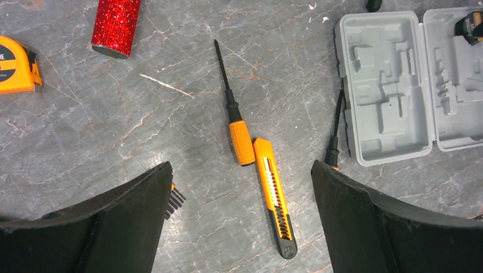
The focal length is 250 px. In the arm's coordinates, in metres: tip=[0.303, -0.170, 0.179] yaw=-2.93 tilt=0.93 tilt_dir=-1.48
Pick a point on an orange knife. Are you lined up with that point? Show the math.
Orange knife: at (274, 196)
Where the gripper would land if it went straight down: (221, 157)
Error right in the picture ≈ 0.067 m
Error up in the picture ≈ -0.049 m
Picture right, in the arm's axes = (cos(yaw), sin(yaw)) = (cos(-2.93), sin(-2.93)) = (-0.978, -0.210)
Picture up, in the arm's axes = (-sin(yaw), cos(yaw)) = (0.210, -0.978)
Move = error right × picture right + error up × picture up = 0.067 × (-0.978, -0.210) + (-0.049) × (0.210, -0.978) = (-0.076, 0.034) m
Target = tip + move = (0.303, -0.170) + (-0.076, 0.034) = (0.227, -0.136) m
Distance to move = √((-0.076)² + 0.034²) = 0.083 m
Lined up (within 0.02 m)? 0.083 ≥ 0.02, so no
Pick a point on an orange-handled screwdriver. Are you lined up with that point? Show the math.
Orange-handled screwdriver: at (239, 136)
Where the gripper would land if it went straight down: (221, 157)
Error right in the picture ≈ 0.021 m
Error up in the picture ≈ 0.025 m
Picture right, in the arm's axes = (cos(yaw), sin(yaw)) = (cos(-2.93), sin(-2.93)) = (-0.978, -0.210)
Picture up, in the arm's axes = (-sin(yaw), cos(yaw)) = (0.210, -0.978)
Move = error right × picture right + error up × picture up = 0.021 × (-0.978, -0.210) + 0.025 × (0.210, -0.978) = (-0.015, -0.029) m
Target = tip + move = (0.303, -0.170) + (-0.015, -0.029) = (0.288, -0.199) m
Distance to move = √((-0.015)² + (-0.029)²) = 0.033 m
Lined up (within 0.02 m)? 0.033 ≥ 0.02, so no
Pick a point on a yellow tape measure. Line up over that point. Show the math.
Yellow tape measure: at (17, 62)
Where the gripper would land if it went straight down: (221, 157)
Error right in the picture ≈ -0.213 m
Error up in the picture ≈ 0.099 m
Picture right, in the arm's axes = (cos(yaw), sin(yaw)) = (cos(-2.93), sin(-2.93)) = (-0.978, -0.210)
Picture up, in the arm's axes = (-sin(yaw), cos(yaw)) = (0.210, -0.978)
Move = error right × picture right + error up × picture up = -0.213 × (-0.978, -0.210) + 0.099 × (0.210, -0.978) = (0.229, -0.052) m
Target = tip + move = (0.303, -0.170) + (0.229, -0.052) = (0.532, -0.222) m
Distance to move = √(0.229² + (-0.052)²) = 0.235 m
Lined up before the move (within 0.02 m)? 0.235 ≥ 0.02, so no
